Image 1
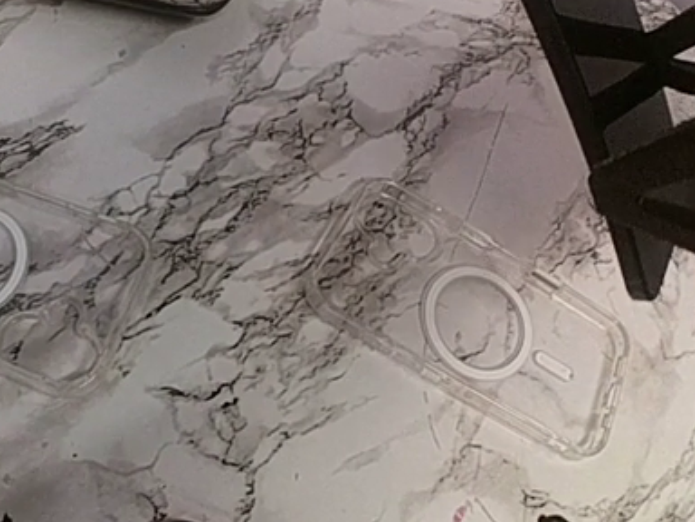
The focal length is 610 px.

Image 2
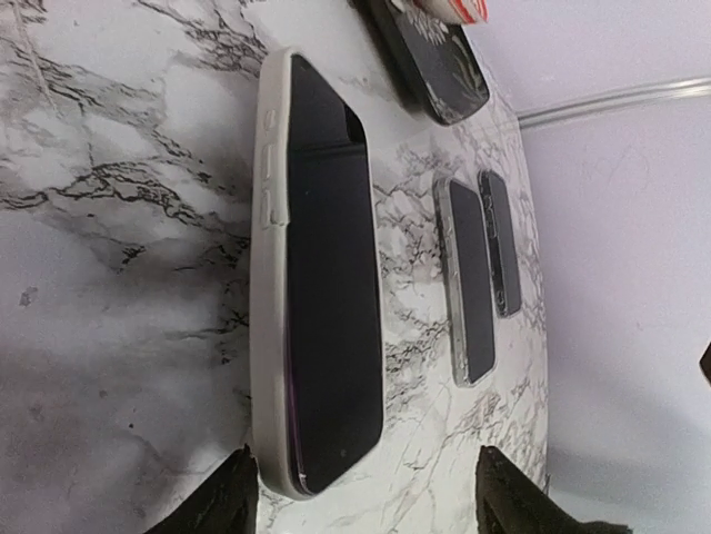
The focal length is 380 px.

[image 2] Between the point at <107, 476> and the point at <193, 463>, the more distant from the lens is the point at <193, 463>.
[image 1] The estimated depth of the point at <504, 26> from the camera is 0.398 metres.
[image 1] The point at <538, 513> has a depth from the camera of 0.232 metres.
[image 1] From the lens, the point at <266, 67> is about 0.315 metres away.
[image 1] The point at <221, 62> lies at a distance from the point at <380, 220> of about 0.121 metres.
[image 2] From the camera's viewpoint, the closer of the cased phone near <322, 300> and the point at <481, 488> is the point at <481, 488>.
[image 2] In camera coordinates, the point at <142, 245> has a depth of 0.094 metres.
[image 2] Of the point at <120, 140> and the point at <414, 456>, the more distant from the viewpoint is the point at <414, 456>.
